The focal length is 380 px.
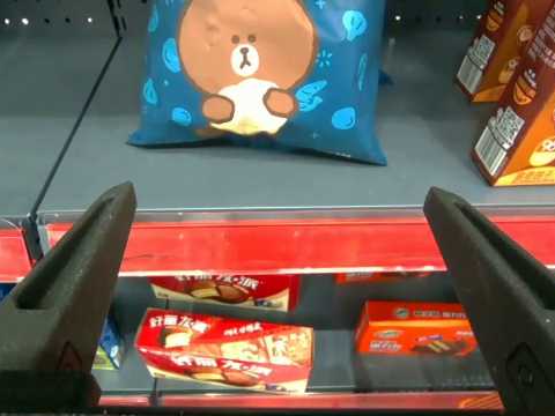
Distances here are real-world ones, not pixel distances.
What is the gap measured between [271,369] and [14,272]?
1.142 ft

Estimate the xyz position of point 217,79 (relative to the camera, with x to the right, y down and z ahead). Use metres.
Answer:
(-0.040, -0.086, 0.249)

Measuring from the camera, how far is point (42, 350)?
0.210 feet

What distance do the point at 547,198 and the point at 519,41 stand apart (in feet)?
0.44

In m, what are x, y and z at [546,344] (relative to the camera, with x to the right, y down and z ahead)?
(0.051, 0.026, 0.074)

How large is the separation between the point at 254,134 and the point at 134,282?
0.49 metres

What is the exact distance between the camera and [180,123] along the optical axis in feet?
0.89

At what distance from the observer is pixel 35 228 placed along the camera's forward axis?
256mm

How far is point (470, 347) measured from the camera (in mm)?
597

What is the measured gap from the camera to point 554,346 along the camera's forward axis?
0.237 ft

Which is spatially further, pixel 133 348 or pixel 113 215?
pixel 133 348

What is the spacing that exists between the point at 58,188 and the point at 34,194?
0.055 ft

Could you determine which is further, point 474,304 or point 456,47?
point 456,47

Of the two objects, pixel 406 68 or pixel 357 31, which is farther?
pixel 406 68

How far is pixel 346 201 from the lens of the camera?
0.28 meters

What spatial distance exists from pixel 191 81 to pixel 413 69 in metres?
0.26

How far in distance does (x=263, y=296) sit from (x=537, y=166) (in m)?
0.45

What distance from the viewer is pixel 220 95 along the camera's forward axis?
25.4cm

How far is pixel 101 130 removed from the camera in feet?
1.03

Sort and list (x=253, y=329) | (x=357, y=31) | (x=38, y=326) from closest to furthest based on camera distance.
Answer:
(x=38, y=326) → (x=357, y=31) → (x=253, y=329)

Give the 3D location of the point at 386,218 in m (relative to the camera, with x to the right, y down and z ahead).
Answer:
(0.078, 0.008, 0.276)

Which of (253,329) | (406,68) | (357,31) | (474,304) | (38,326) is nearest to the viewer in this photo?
(38,326)

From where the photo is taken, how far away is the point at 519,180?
0.930ft
